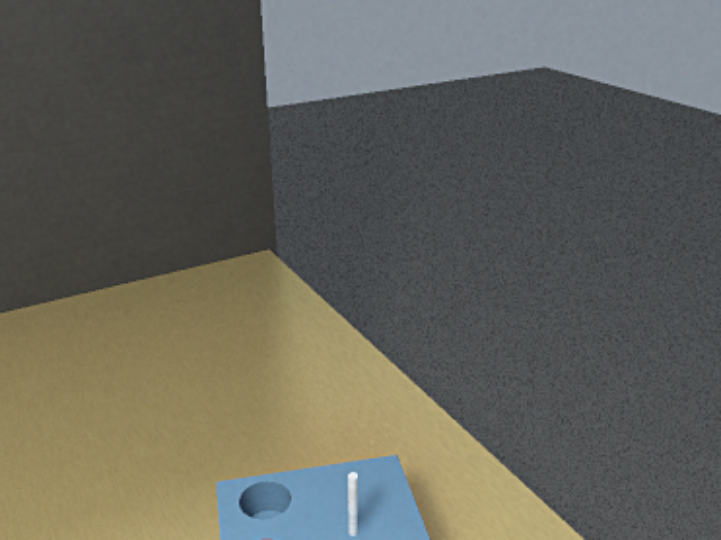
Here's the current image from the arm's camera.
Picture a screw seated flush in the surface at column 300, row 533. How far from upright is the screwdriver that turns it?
~0 deg.
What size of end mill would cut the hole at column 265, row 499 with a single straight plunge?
~3.6 centimetres.
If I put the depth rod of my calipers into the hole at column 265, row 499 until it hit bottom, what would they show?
~3.0 centimetres.
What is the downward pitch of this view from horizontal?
~27 deg.
